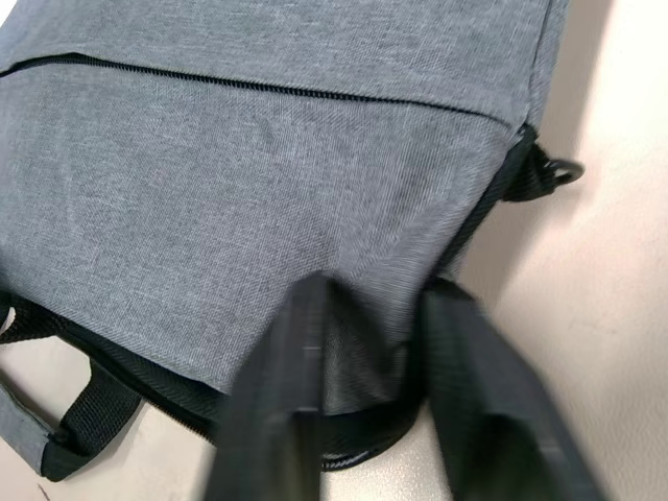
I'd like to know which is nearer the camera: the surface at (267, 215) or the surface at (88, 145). surface at (267, 215)
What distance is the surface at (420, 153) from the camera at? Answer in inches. 3.6
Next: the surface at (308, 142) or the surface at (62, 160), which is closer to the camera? surface at (308, 142)
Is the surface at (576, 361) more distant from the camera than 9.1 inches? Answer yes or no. No.
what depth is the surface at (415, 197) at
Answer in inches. 3.6
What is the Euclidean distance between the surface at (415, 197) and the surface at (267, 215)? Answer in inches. 1.5
